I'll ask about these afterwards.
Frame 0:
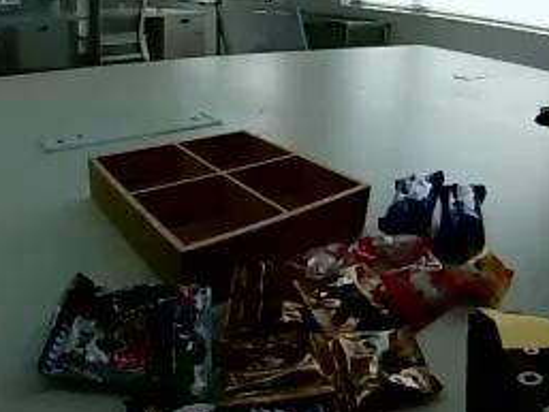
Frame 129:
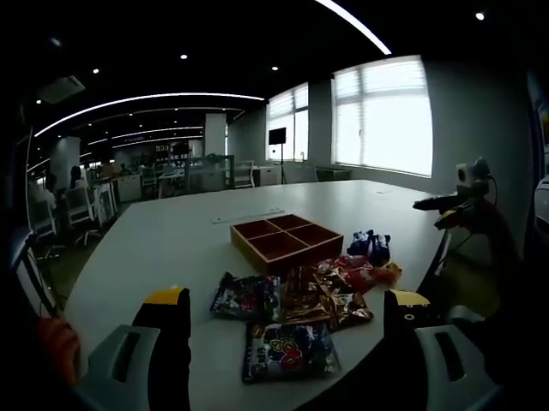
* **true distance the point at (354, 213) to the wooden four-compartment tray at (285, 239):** 42.7 centimetres
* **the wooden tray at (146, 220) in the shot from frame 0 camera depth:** 34.2 centimetres
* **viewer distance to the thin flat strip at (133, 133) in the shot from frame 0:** 64.8 centimetres
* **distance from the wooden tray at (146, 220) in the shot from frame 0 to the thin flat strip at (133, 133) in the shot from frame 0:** 34.8 centimetres
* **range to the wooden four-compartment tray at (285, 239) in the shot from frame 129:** 42.0 centimetres
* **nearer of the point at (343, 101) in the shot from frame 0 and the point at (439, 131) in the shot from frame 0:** the point at (439, 131) in the shot from frame 0
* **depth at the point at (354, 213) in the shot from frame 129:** 72.7 centimetres
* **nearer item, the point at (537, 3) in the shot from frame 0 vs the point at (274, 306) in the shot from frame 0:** the point at (274, 306) in the shot from frame 0
